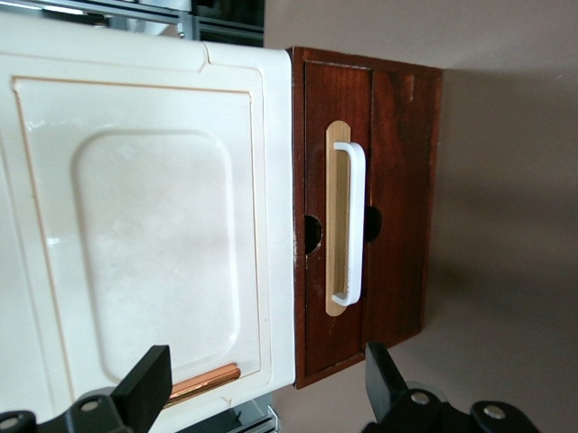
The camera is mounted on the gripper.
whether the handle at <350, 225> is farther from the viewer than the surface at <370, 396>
Yep.
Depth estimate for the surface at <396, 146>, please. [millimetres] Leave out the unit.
386
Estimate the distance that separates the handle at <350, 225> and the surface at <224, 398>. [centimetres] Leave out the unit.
20.9
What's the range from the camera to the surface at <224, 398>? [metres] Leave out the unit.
0.341
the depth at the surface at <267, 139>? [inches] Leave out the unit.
12.1
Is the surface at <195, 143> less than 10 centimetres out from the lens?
Nope.
